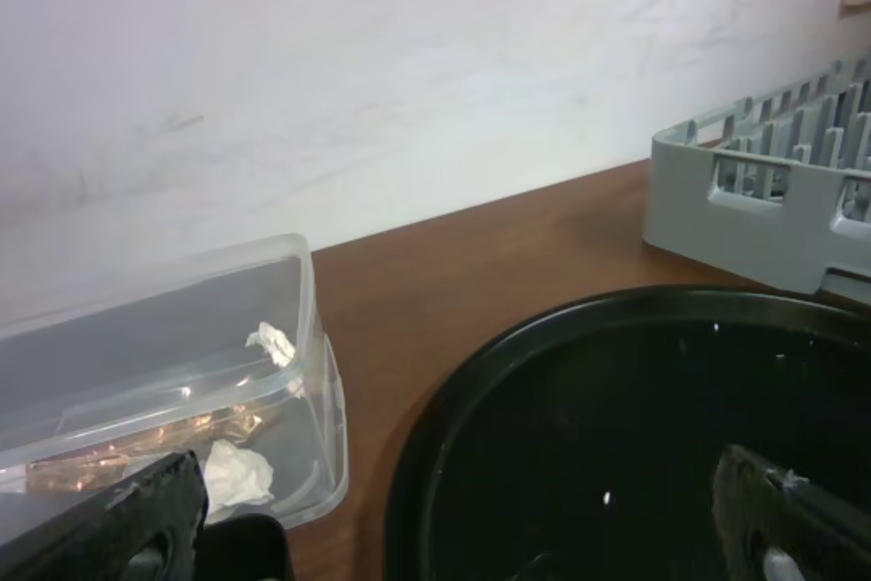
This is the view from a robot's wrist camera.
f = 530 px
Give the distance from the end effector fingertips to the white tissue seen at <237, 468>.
23.7 cm
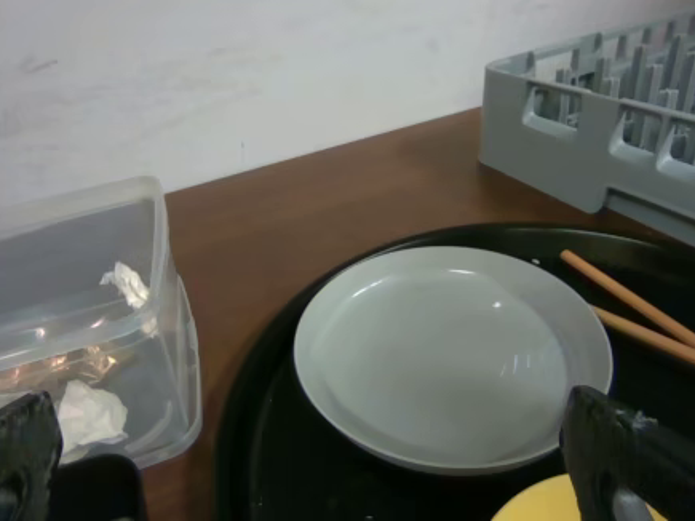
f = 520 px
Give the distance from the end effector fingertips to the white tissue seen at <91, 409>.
21.6 cm
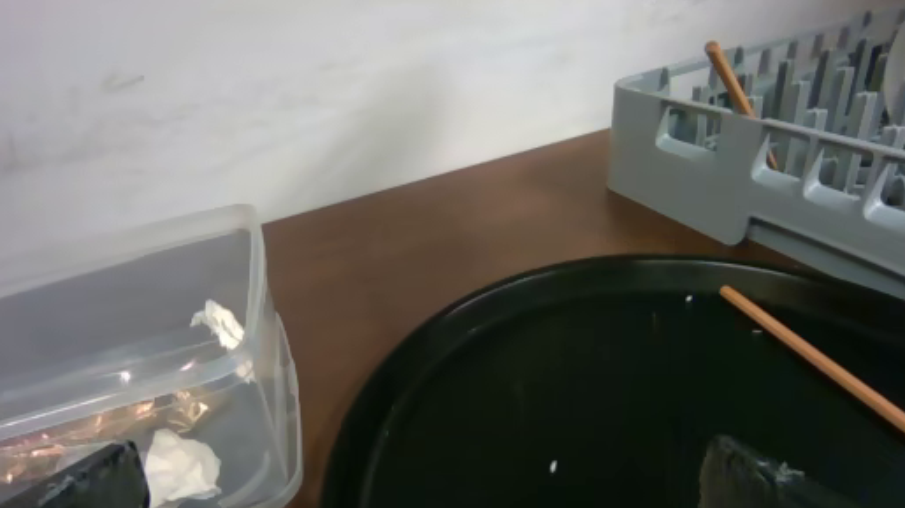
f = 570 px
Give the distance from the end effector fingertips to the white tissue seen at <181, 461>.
23.9 cm
